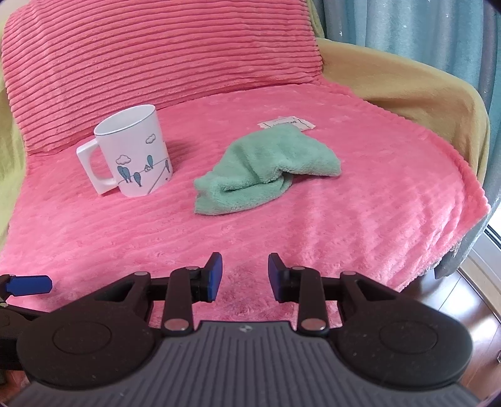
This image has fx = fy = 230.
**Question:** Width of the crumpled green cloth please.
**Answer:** 0.081 m

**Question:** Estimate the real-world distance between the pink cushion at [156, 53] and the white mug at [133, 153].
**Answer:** 0.339 m

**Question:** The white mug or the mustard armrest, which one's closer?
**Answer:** the white mug

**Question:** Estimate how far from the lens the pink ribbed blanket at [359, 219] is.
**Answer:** 0.234 m

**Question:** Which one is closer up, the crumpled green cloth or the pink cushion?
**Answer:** the crumpled green cloth

